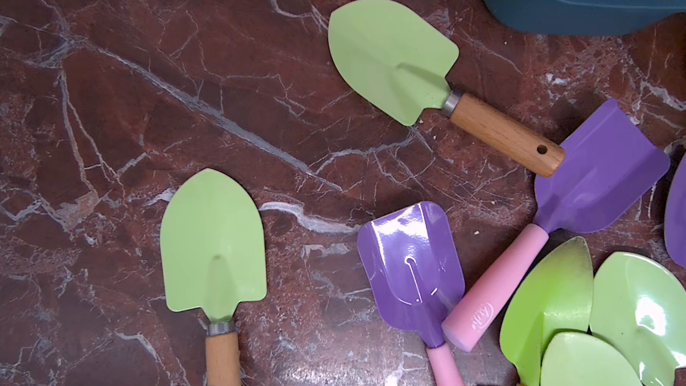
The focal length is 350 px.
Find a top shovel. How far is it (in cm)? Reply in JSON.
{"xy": [393, 56], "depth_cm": 26.5}
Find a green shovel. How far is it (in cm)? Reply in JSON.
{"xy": [211, 237], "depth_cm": 25.9}
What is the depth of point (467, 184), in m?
0.271
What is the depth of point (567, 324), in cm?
27.0
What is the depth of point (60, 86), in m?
0.262
